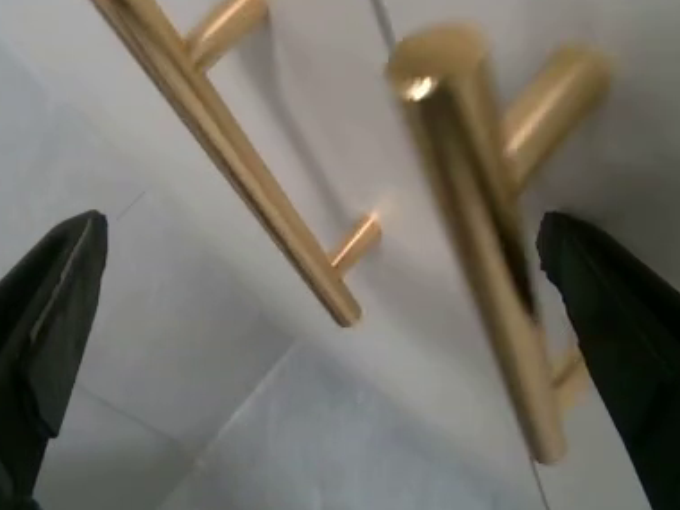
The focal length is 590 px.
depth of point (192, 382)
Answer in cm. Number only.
75.7
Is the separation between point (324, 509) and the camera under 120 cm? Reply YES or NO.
YES
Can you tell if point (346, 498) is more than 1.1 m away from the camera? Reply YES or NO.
NO
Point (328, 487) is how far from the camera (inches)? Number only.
28.3
